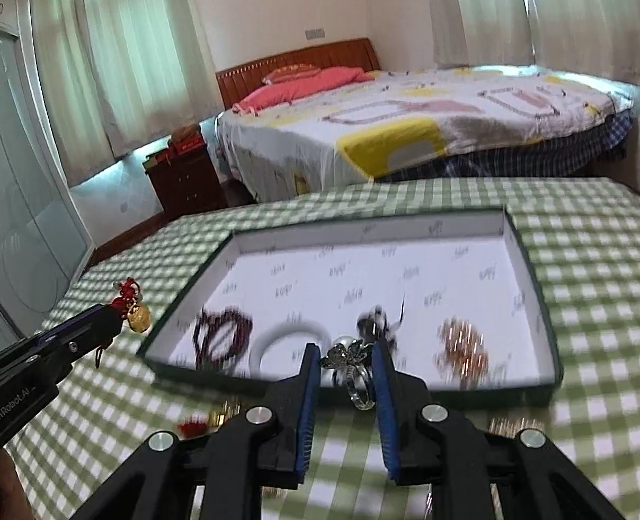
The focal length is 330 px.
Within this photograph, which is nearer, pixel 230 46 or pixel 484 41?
pixel 484 41

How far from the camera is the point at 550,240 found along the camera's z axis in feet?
0.93

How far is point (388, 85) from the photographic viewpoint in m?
1.42

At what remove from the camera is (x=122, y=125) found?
191.4cm

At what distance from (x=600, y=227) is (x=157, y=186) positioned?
7.565 feet

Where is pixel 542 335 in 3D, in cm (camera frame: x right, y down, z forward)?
(15.1, 5.1, 17.8)

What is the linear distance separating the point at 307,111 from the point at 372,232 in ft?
2.83

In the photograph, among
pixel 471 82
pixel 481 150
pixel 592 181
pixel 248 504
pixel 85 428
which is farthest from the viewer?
pixel 471 82

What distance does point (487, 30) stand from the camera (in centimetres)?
129.7

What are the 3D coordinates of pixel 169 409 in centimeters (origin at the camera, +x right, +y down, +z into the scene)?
(-13.3, 12.7, 23.9)

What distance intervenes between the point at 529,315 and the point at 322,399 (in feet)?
0.55

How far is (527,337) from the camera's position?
0.662 feet

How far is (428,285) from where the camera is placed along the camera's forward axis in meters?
0.28

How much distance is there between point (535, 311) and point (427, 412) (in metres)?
0.18

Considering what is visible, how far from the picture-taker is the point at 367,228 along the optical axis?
35.8cm

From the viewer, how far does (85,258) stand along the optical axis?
6.774 ft

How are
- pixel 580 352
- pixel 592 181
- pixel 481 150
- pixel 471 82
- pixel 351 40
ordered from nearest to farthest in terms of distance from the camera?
pixel 580 352 → pixel 592 181 → pixel 481 150 → pixel 471 82 → pixel 351 40

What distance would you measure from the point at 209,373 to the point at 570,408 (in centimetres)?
25.6

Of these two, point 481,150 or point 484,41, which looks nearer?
point 481,150

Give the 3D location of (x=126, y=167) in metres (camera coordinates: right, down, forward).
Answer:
(-1.529, -0.732, 2.158)

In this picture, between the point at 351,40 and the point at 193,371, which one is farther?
the point at 351,40

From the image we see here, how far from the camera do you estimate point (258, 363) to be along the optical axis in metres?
0.26

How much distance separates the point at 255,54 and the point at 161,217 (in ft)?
5.02
